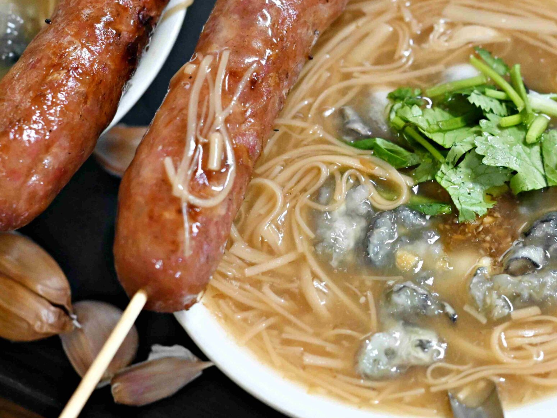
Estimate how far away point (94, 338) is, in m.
0.534
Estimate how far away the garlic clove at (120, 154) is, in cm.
57.6
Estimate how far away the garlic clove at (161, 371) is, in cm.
53.7
